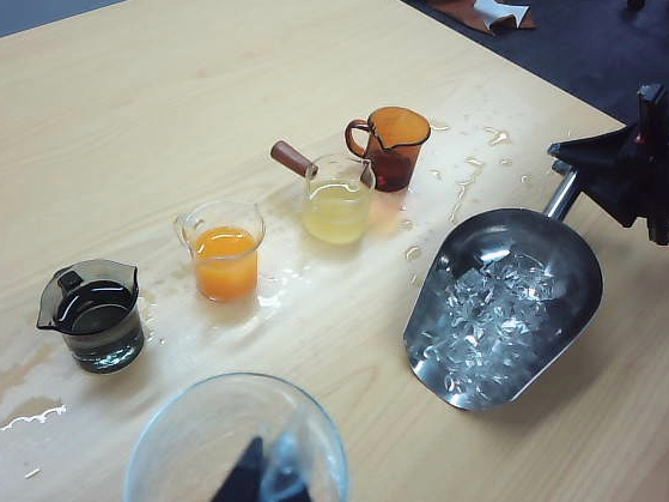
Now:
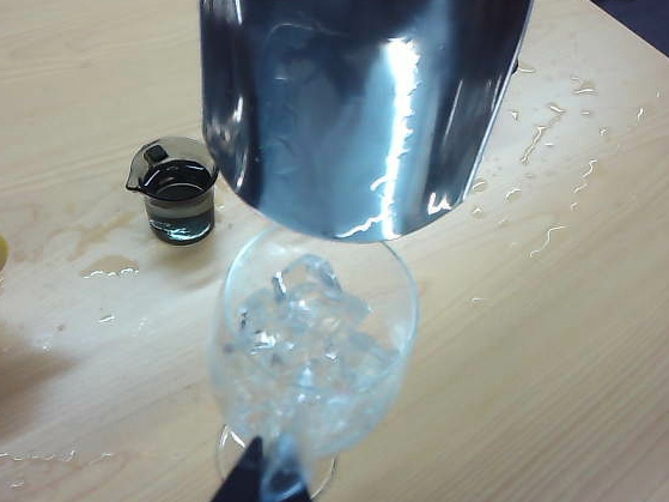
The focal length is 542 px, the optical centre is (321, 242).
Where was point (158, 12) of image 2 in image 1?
[64, 120]
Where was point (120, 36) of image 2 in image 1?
[25, 151]
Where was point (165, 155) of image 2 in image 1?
[80, 280]
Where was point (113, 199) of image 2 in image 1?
[29, 333]
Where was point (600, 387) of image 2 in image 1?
[566, 449]
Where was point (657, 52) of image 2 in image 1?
[561, 91]
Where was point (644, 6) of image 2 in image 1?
[545, 35]
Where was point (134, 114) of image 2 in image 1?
[47, 233]
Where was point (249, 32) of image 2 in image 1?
moved
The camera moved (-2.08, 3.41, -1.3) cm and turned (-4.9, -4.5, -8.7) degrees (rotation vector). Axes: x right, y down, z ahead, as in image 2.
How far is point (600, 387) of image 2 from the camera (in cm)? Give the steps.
In image 1: (566, 449)
Lens distortion: small
Corrected for the turn = (566, 449) rotated by (4.9, 4.5, 8.7) degrees = (579, 442)
Shift in y = 442 − 387 = 55 px
Pixels from centre = 442 − 242 = 200 px
Depth = (focal length × move down − pixels from centre × move ahead) / shift = (542 × 3.41 − 200 × (-1.3)) / 55 = (1848.22 − (-260)) / 55 = 2108.22 / 55 = 38.3 cm
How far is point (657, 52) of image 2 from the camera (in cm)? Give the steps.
In image 1: (561, 91)
Lens distortion: small
Corrected for the turn = (561, 91) rotated by (4.9, 4.5, 8.7) degrees = (646, 77)
Shift in y = 77 − 52 = 25 px
Pixels from centre = 77 − 242 = -165 px
Depth = (focal length × move down − pixels from centre × move ahead) / shift = (542 × 3.41 − (-165) × (-1.3)) / 25 = (1848.22 − 214.5) / 25 = 1633.72 / 25 = 65.3 cm
